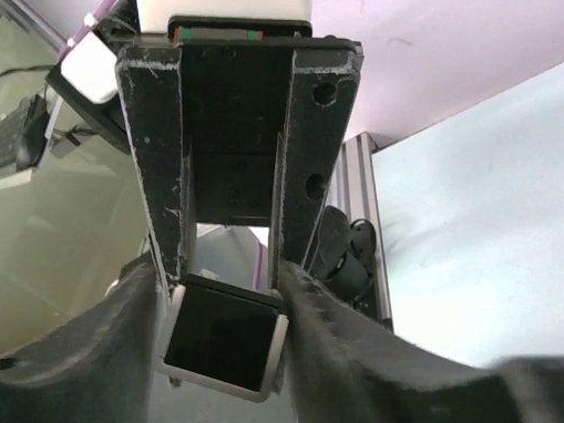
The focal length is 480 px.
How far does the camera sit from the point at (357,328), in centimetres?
9 centimetres.

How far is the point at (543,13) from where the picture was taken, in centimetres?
70 centimetres.

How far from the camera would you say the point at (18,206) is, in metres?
1.46 metres.

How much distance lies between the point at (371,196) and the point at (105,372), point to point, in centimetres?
68 centimetres.

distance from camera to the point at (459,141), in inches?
28 inches.

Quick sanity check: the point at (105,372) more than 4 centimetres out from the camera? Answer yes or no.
Yes.

